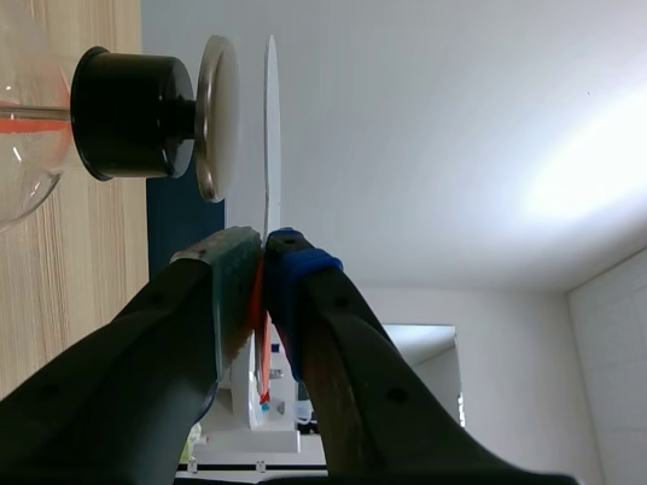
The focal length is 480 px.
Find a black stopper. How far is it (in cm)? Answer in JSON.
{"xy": [133, 105], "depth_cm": 12.7}
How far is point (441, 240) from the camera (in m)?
2.172
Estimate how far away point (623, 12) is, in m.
1.068
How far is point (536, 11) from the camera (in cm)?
107.7
